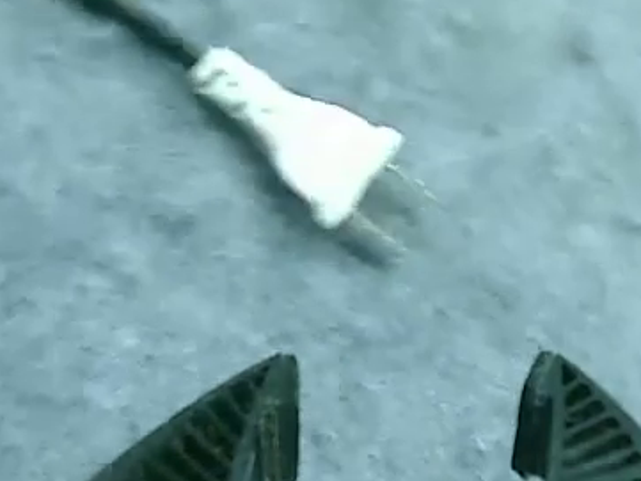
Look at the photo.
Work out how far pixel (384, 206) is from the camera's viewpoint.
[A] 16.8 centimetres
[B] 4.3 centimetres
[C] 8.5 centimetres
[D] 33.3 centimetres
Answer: [A] 16.8 centimetres
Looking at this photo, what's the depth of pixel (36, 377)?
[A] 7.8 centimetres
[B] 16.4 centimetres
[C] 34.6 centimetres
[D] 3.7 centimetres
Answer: [B] 16.4 centimetres
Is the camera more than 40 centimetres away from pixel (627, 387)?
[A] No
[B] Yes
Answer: [A] No
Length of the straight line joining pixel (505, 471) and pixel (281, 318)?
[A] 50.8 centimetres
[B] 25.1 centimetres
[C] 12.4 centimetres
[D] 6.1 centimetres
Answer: [D] 6.1 centimetres
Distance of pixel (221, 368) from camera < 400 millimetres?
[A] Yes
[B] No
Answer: [A] Yes
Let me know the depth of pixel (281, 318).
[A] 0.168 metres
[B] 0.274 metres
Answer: [A] 0.168 metres
